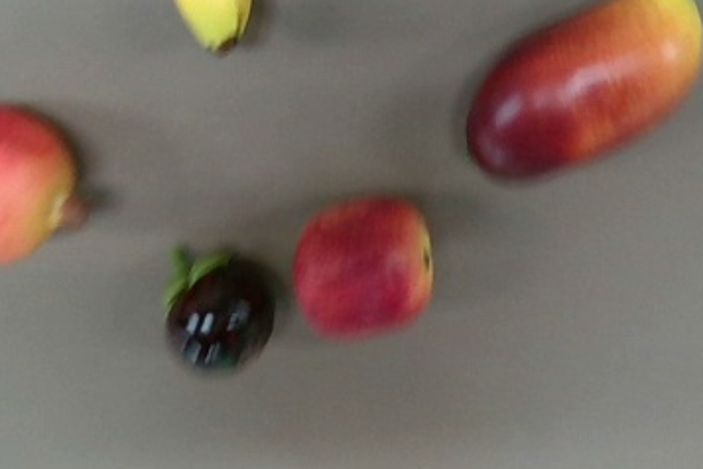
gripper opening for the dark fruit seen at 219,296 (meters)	0.056
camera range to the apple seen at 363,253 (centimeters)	37.1
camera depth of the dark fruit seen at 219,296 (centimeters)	40.1
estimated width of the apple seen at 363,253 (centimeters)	6.9
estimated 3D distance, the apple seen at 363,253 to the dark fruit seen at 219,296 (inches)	3.3
